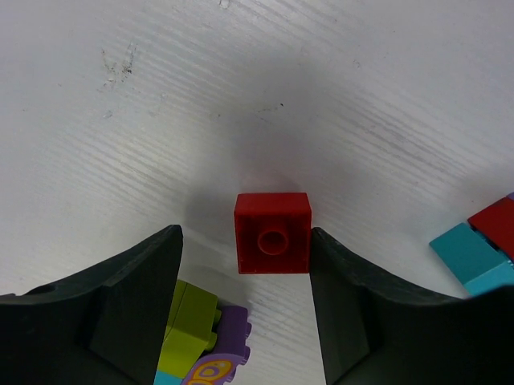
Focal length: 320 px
Q1. Which should a helper touch first if told to work through the objects from right to left in this photo, the lime green brick at x=189, y=336 or the small red plastic lego brick at x=274, y=220?
A1. The small red plastic lego brick

Q2. Slicing the image top to bottom at a point between the lime green brick at x=189, y=336 and the small red plastic lego brick at x=274, y=220, would the small red plastic lego brick at x=274, y=220 be in the left or right half?
A2. Right

Q3. Cropping slivers off the image's lower edge, which object is lost sooner, the lime green brick at x=189, y=336 or the small red plastic lego brick at x=274, y=220?
A3. The lime green brick

